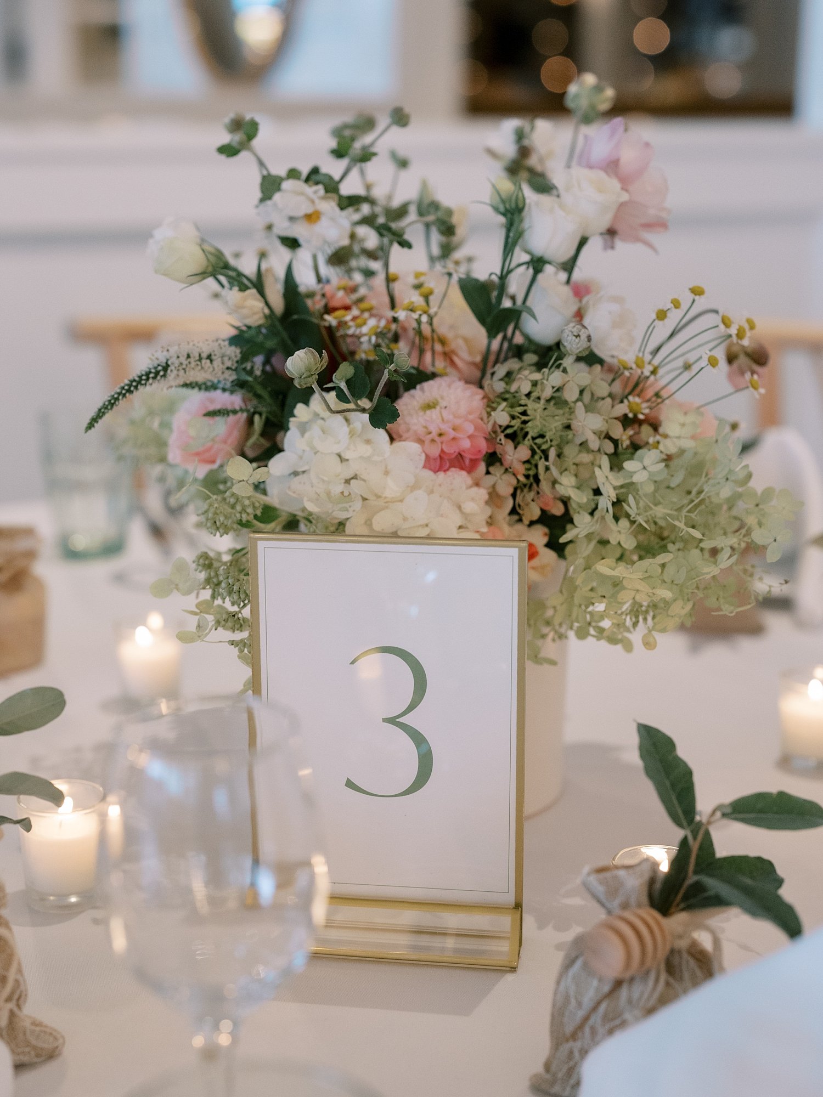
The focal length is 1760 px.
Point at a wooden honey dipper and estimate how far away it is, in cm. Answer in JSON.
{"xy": [627, 942], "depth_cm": 68.2}
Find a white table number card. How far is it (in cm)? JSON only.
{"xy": [405, 731], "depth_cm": 81.9}
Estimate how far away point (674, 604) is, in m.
0.879
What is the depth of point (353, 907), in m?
0.823
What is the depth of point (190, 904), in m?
0.667
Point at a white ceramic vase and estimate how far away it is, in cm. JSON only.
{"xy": [544, 727], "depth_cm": 93.8}
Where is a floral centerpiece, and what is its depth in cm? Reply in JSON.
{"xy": [462, 387], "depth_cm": 85.9}
